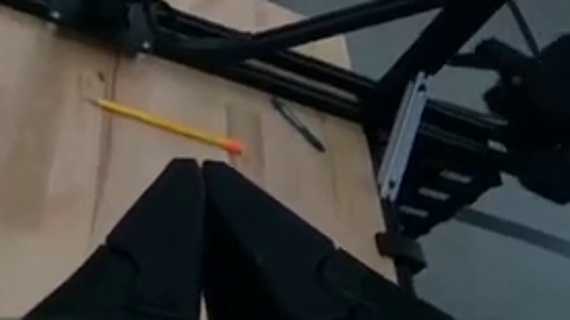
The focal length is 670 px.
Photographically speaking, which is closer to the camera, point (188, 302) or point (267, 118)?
point (188, 302)

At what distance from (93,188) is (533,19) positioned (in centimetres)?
343.0

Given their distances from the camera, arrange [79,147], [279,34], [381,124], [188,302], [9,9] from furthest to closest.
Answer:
[381,124]
[279,34]
[9,9]
[79,147]
[188,302]

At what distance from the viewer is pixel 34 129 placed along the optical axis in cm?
61.7

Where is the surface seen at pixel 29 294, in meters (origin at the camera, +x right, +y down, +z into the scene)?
(-0.205, 0.110, 0.525)

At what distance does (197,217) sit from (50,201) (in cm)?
53.9

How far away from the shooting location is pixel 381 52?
100.07 inches

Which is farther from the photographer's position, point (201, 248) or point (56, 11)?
point (56, 11)

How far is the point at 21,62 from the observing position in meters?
0.656

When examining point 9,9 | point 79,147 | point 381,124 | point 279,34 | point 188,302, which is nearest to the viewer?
point 188,302

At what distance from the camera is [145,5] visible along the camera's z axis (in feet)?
2.386

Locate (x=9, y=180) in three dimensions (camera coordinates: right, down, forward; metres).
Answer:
(-0.246, 0.021, 0.571)

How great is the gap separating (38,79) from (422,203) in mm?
575

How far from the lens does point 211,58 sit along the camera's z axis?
78.6 centimetres

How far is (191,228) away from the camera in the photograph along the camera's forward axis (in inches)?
3.16

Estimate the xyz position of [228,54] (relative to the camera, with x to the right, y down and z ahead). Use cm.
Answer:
(-6.8, -12.4, 78.6)

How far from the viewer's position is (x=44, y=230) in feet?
1.849

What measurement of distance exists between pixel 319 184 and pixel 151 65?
23.3 cm

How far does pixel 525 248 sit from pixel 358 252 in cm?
184.3

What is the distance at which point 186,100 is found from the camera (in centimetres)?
75.1

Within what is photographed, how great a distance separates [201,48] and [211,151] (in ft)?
0.428

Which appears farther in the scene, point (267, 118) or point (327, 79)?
point (327, 79)

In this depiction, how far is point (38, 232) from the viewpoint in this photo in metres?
0.559
